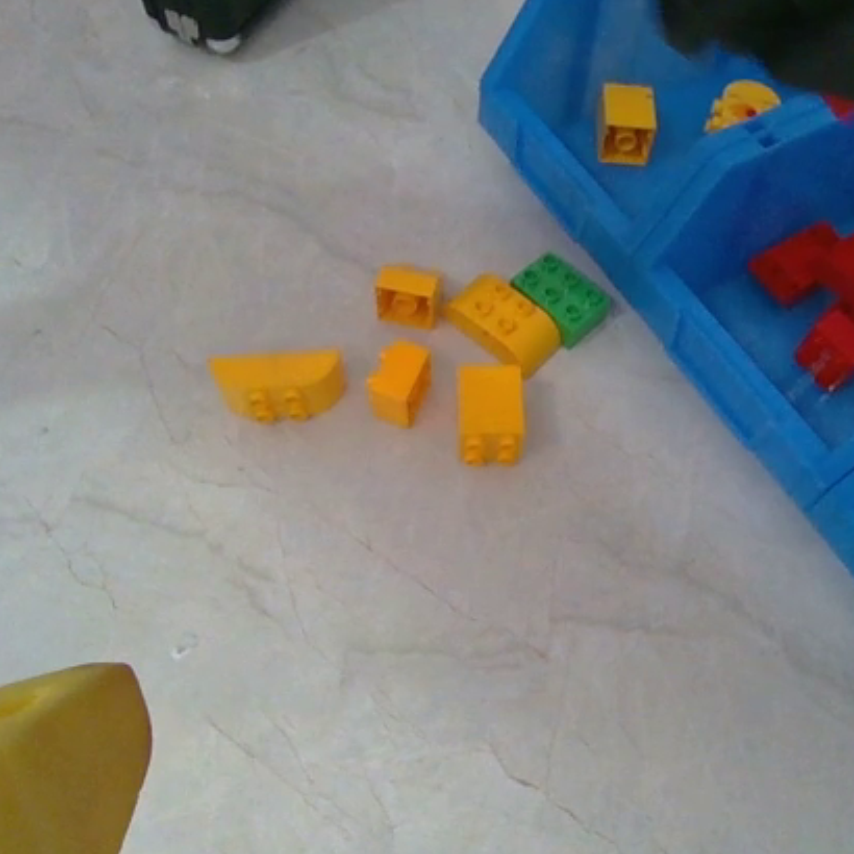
Along the line the hand is pointing, how far ahead of the fingertips does the green brick seen at (x=550, y=282) lie? Tell me briefly.

Roughly 14.7 inches.

